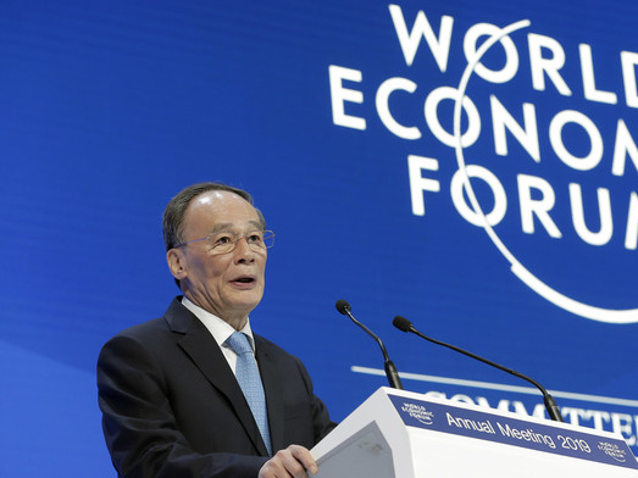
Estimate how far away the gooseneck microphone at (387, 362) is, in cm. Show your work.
Edge pixels: (340, 299), (402, 388)
Actual size across the view ~ 21.5 cm
Size in pixels = sqrt((402 - 340)**2 + (388 - 299)**2) = 108 px
Focal length ~ 2290 px
Distance from the camera = focal length * actual size / size in pixels = 2290 * 21.5 / 108 = 455.9 cm
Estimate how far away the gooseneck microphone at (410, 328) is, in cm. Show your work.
Edge pixels: (394, 316), (561, 414)
Actual size across the view ~ 41.3 cm
Size in pixels = sqrt((561 - 394)**2 + (414 - 316)**2) = 194 px
Distance from the camera = focal length * actual size / size in pixels = 2290 * 41.3 / 194 = 487.5 cm
